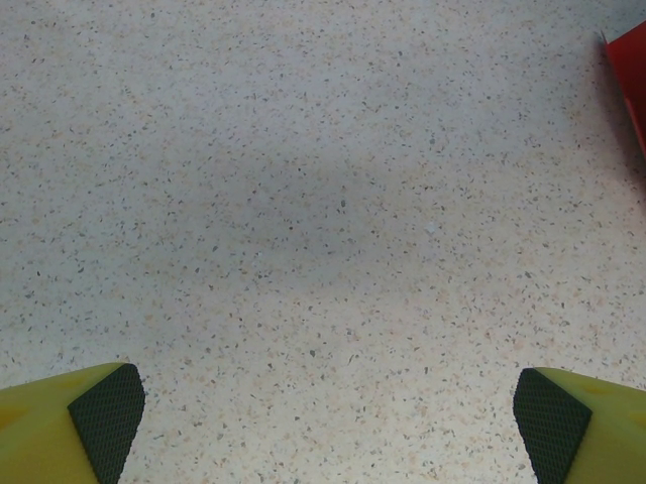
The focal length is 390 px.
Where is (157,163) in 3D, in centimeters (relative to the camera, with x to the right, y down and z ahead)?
(-12.2, -5.8, 29.0)

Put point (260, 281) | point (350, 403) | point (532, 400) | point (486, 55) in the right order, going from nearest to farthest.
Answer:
point (532, 400)
point (350, 403)
point (260, 281)
point (486, 55)

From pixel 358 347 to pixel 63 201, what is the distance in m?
0.234

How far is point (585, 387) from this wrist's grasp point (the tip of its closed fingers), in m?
0.053

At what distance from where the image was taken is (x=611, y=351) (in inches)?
9.99

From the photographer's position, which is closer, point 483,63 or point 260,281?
point 260,281

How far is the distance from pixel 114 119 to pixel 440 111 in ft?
0.830

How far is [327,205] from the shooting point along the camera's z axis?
0.282 m

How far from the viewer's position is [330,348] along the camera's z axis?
253 mm

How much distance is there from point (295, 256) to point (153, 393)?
0.407 feet

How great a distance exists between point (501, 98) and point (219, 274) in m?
0.255

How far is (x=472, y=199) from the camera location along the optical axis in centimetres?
28.4

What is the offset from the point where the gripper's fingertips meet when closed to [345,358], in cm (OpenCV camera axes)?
(1.3, 4.1, 15.8)

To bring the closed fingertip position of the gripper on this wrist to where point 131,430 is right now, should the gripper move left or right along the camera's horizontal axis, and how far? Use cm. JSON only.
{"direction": "left", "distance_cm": 4.5}

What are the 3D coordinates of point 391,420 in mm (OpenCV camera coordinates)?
(42, 110, 240)

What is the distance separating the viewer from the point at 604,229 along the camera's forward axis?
27.8 centimetres

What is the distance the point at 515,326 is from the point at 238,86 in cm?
26.9

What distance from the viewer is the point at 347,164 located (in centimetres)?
29.1

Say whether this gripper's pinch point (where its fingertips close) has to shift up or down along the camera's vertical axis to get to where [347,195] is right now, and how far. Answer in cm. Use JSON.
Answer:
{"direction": "up", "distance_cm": 6.8}

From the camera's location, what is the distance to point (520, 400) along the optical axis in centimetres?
9.0

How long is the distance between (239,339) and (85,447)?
18.3 centimetres

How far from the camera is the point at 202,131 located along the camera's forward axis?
298 mm

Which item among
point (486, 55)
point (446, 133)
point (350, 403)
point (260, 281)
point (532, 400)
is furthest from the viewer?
point (486, 55)

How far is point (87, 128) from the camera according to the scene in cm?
29.8

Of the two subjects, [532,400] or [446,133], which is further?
[446,133]

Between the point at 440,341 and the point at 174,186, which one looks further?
the point at 174,186

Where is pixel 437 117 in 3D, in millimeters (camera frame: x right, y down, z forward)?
(89, -96, 304)
